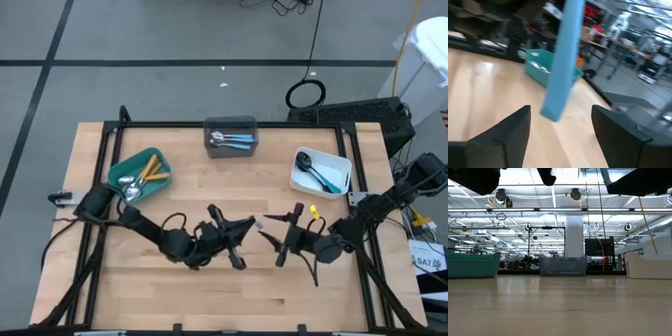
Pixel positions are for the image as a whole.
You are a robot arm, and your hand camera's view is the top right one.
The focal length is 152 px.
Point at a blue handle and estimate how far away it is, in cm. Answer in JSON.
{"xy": [564, 55], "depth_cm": 9.8}
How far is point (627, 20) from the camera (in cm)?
338.9
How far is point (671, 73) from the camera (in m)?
4.51
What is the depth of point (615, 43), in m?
3.54
